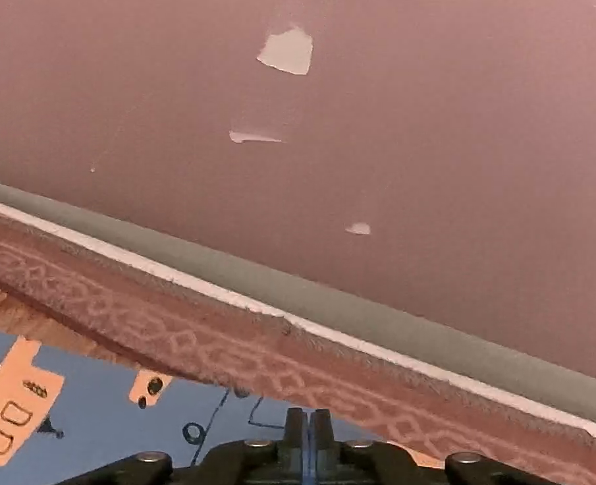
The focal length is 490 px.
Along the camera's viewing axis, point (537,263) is 9.6 in out.
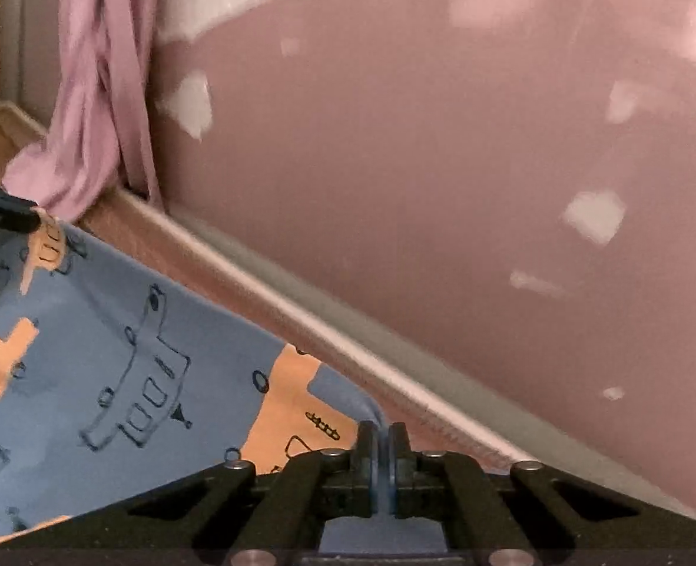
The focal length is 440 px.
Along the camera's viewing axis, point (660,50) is 6.2 in out.
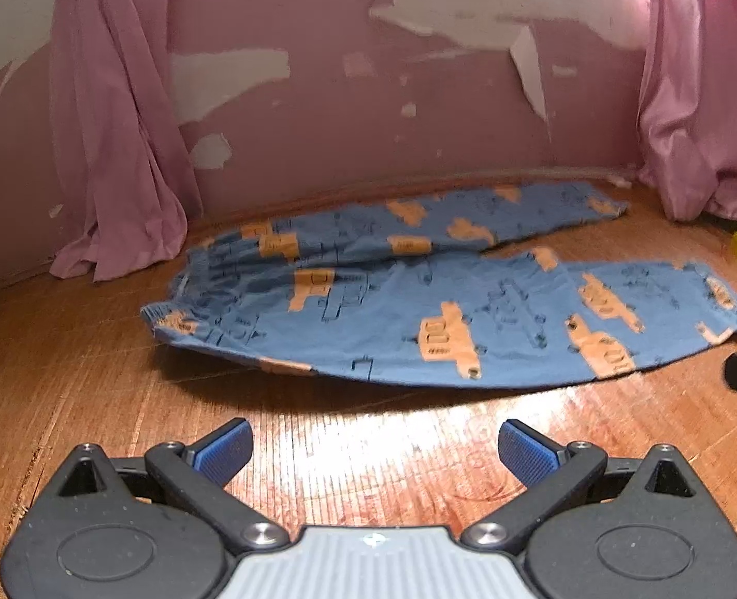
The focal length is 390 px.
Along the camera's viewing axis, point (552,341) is 10.5 in out.
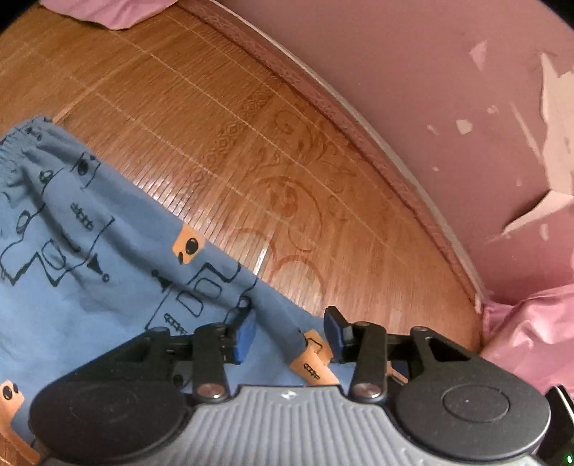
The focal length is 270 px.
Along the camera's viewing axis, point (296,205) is 8.3 in out.
